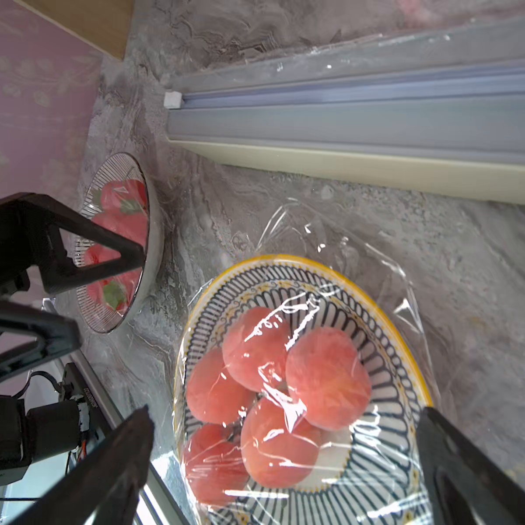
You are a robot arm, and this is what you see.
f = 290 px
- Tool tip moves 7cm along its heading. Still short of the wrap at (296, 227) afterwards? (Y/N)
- Y
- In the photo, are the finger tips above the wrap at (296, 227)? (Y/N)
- N
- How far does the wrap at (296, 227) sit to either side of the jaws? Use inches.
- right: 0.4in
